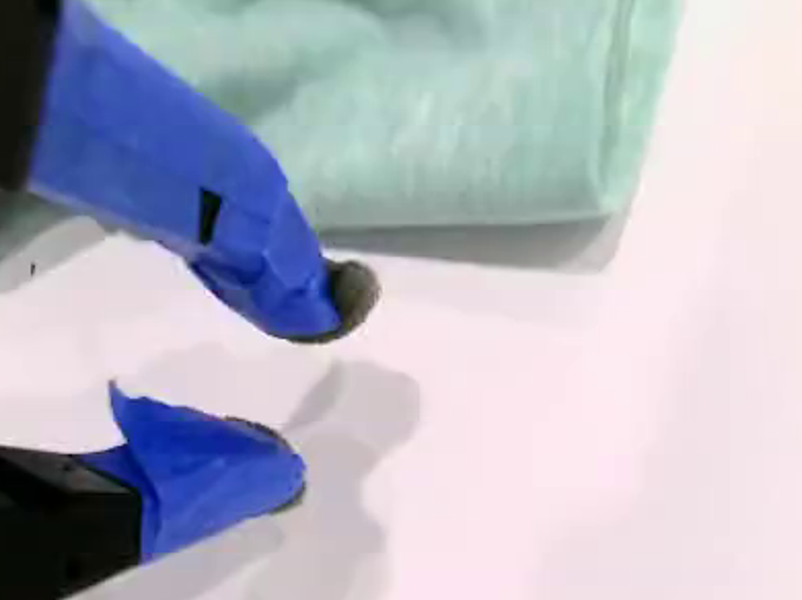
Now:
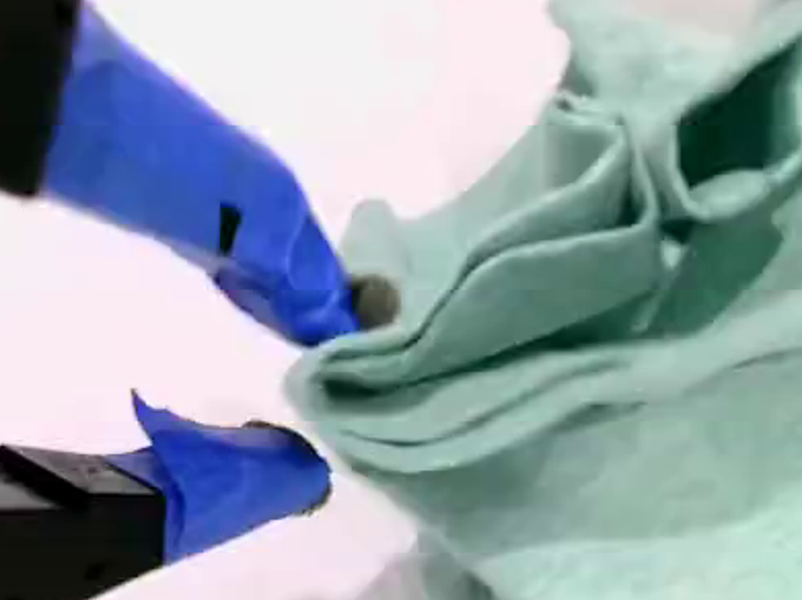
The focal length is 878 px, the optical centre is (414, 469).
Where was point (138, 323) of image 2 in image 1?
out of view
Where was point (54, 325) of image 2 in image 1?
out of view
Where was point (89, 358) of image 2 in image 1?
out of view
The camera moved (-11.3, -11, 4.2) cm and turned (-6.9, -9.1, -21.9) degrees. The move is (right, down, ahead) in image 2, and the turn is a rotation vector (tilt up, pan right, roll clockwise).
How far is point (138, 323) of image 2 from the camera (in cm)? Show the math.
In image 1: out of view, so can't triangulate
Depth ≈ 27.6 cm
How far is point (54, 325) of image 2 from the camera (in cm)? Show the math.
In image 1: out of view, so can't triangulate
Depth ≈ 29.4 cm
